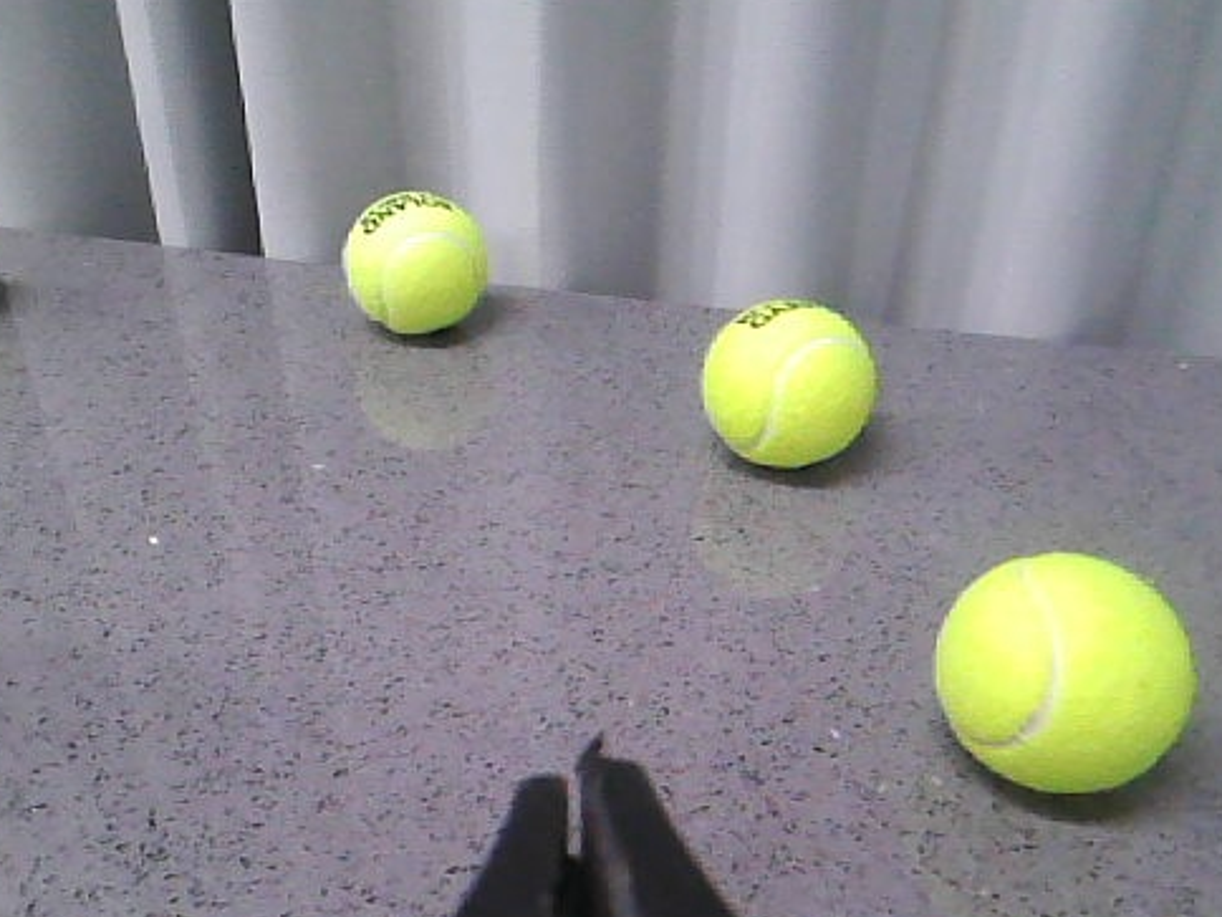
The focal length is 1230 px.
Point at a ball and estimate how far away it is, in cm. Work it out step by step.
Position in the image: (1064, 665)
Opposite edges: (1065, 554), (1065, 791)
Size in pixels = 791 - 554 = 237 px
Actual size ≈ 6.4 cm
Distance = focal length × actual size / size in pixels = 1230 × 6.4 / 237 = 33.2 cm
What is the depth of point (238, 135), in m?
0.683
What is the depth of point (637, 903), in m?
0.088
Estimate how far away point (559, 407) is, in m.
0.546
